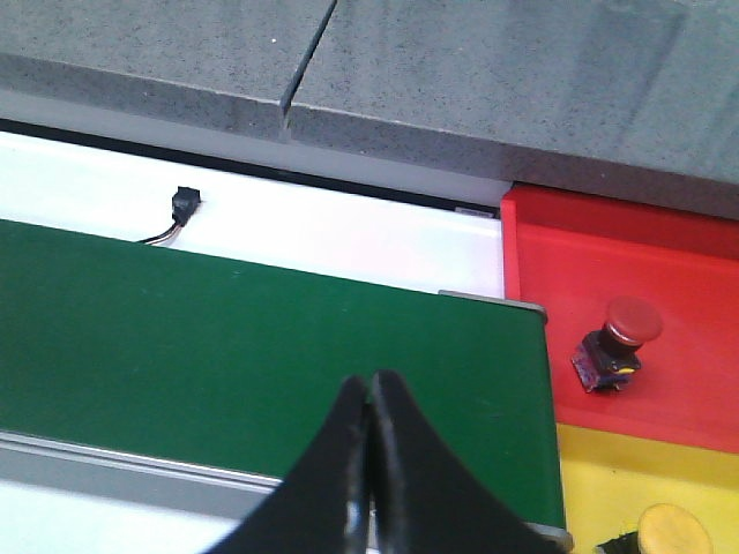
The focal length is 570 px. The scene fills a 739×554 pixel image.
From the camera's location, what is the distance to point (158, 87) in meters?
0.51

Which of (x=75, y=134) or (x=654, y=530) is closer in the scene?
(x=654, y=530)

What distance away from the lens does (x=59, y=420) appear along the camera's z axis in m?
0.31

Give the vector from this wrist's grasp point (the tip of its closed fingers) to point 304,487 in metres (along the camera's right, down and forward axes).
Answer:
(-0.011, -0.003, -0.042)

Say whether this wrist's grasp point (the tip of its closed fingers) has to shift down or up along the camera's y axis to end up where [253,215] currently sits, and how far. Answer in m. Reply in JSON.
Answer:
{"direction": "up", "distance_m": 0.078}

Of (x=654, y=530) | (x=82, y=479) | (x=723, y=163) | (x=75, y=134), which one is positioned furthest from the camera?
(x=75, y=134)

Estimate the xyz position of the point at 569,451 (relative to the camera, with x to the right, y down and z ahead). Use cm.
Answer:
(14.1, 13.1, 39.7)

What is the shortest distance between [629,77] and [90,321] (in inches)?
22.35

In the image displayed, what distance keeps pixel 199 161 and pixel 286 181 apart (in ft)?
0.30

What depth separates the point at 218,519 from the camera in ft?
1.15

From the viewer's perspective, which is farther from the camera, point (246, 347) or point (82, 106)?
point (82, 106)

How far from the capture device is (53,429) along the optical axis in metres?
0.31

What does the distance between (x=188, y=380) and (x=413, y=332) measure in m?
0.14

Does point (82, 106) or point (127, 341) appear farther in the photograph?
point (82, 106)

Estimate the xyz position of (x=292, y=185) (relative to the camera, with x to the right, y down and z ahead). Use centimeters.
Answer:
(-7.4, -7.9, 57.4)

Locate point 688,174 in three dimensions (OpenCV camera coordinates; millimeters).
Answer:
(278, -76, 494)

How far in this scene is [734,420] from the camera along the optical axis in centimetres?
43.7

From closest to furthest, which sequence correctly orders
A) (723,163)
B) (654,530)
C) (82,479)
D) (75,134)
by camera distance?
(654,530) < (82,479) < (723,163) < (75,134)

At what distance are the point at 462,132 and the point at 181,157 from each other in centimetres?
28.2

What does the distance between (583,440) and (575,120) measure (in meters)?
0.30

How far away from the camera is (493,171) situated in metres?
0.52

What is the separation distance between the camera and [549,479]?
319 millimetres

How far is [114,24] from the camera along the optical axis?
22.09 inches

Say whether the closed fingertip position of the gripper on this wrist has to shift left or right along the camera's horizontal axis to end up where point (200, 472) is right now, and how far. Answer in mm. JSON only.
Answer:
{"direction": "left", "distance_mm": 91}

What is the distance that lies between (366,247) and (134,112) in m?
0.25

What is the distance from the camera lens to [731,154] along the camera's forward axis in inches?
20.69

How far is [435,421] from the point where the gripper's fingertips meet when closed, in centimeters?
23.1
